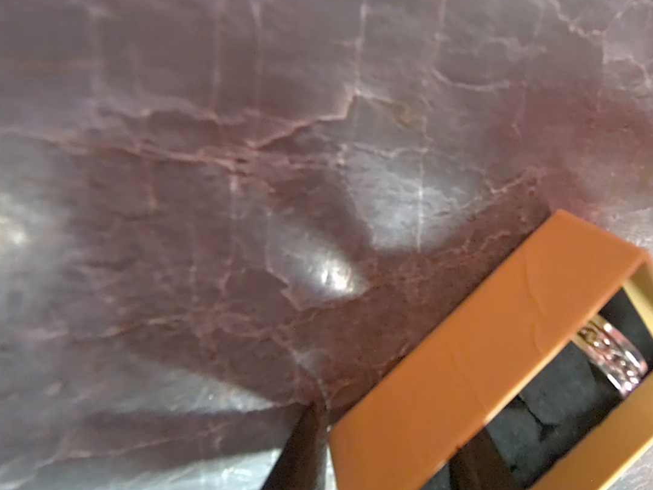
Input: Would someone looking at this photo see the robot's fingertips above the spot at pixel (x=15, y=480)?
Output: Yes.
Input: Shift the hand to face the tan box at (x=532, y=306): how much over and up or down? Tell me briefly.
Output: Adjust 30 millimetres to the right and 29 millimetres up.
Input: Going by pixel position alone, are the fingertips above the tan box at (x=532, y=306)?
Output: No.
